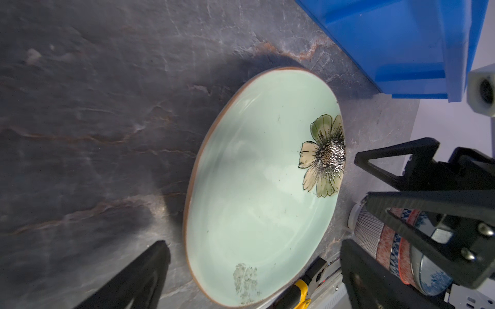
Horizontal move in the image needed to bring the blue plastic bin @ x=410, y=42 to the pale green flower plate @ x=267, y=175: left.
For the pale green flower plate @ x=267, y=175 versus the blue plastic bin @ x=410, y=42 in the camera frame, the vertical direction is down.
